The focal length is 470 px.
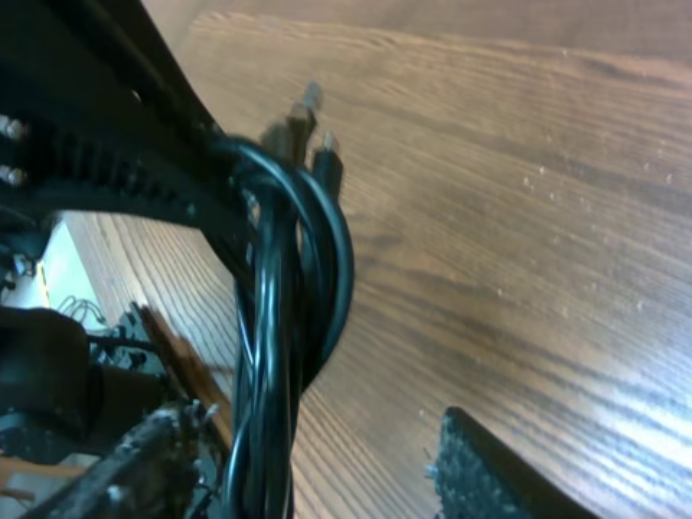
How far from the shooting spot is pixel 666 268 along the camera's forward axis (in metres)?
0.23

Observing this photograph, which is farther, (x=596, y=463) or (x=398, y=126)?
(x=398, y=126)

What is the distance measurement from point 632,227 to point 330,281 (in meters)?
0.20

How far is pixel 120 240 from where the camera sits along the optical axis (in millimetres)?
614

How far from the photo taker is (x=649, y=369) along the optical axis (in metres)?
0.22

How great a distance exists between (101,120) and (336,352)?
24.9 centimetres

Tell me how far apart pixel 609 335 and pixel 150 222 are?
51.8 centimetres

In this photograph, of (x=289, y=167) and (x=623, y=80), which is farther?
(x=623, y=80)

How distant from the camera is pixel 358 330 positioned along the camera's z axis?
1.061ft

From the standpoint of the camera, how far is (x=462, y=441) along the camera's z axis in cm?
7.9

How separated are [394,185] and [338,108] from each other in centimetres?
12.4

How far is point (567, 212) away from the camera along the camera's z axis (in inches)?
10.64

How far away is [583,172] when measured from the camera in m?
0.27

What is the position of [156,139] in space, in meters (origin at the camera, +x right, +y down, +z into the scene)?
(-0.047, -0.030, 0.112)

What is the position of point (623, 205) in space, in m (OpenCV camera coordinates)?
(0.147, -0.029, 0.254)

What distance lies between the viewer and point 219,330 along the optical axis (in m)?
0.41

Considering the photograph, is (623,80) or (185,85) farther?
(623,80)

